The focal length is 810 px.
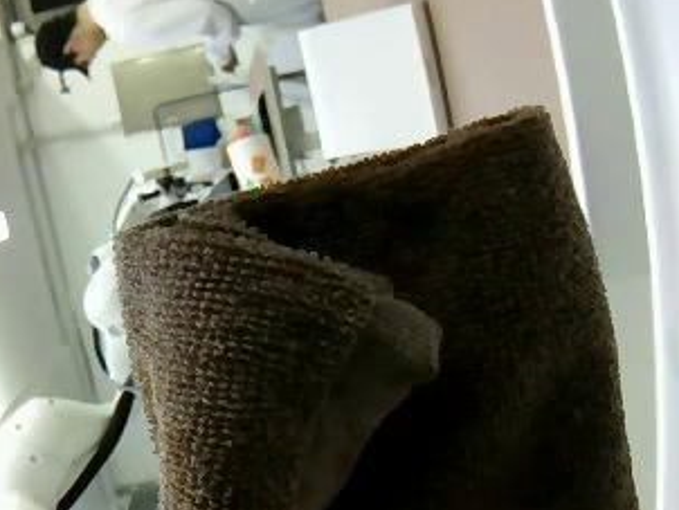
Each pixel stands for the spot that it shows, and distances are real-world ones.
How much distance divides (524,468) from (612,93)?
9.16 inches

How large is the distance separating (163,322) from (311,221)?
0.029 m

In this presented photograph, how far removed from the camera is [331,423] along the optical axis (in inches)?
4.86

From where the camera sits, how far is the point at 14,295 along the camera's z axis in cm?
504.3

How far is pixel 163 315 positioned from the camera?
11.6cm

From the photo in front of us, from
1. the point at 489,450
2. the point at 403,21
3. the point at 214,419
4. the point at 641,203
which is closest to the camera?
the point at 214,419

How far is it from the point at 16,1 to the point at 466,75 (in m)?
6.042

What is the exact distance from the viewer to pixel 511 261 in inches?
5.33

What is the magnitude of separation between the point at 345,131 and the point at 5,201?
5.184 meters

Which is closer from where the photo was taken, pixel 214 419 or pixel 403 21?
pixel 214 419

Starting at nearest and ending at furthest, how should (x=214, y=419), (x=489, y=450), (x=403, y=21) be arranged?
1. (x=214, y=419)
2. (x=489, y=450)
3. (x=403, y=21)

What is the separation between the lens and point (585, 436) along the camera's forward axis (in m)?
0.140

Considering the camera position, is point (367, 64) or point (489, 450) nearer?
point (489, 450)

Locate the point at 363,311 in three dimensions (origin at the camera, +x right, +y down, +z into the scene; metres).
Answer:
(0.003, 0.008, 0.118)

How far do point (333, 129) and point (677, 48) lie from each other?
1.454ft

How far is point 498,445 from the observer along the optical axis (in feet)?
0.453

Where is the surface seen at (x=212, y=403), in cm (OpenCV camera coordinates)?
(-1.8, 2.1, 11.3)

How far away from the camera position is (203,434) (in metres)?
0.113

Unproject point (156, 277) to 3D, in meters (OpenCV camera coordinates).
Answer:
(-0.027, 0.003, 0.118)

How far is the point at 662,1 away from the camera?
0.943 ft

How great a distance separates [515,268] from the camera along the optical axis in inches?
5.34
